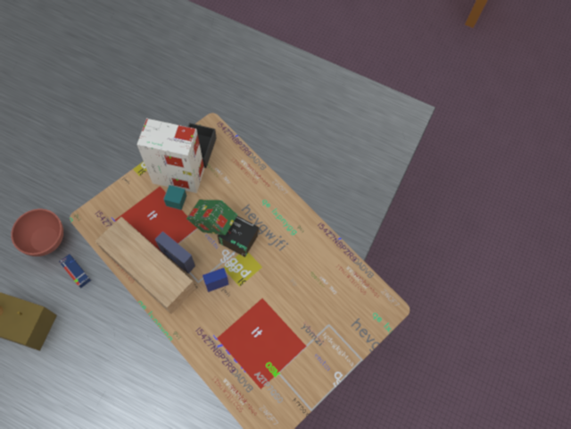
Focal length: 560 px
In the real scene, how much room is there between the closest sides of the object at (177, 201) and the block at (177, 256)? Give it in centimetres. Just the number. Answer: 7.6
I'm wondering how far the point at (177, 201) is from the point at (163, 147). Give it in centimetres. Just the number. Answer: 14.0
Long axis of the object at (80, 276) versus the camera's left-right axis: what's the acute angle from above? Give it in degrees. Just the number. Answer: 48
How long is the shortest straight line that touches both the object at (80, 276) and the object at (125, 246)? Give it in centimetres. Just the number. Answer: 5.1
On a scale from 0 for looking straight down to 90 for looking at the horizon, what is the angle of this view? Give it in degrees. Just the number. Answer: 23
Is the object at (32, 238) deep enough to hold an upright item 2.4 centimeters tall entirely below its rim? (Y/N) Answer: Y
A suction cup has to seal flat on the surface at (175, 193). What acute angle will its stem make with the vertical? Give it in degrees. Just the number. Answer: 0
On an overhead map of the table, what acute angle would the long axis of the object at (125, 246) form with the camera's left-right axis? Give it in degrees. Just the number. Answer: 41
